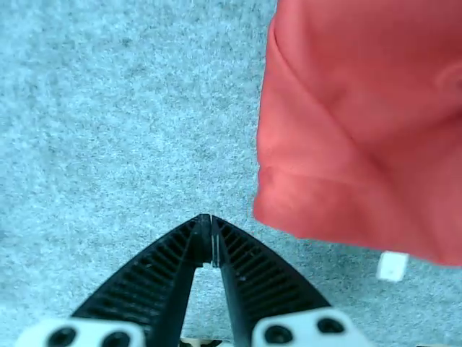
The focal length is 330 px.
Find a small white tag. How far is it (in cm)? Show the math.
Position in the image: (393, 265)
Opposite edges: (378, 263), (405, 269)
Span in pixels = sqrt((405 - 378)**2 + (269 - 263)**2) = 28 px
True span ~ 2.1 cm
Depth = focal length * true span / span in pixels = 330 * 2.1 / 28 = 24.8 cm
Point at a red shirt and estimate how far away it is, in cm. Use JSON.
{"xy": [362, 122], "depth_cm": 16.8}
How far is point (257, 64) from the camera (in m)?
0.164
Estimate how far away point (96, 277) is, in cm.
24.1
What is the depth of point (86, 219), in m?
0.215
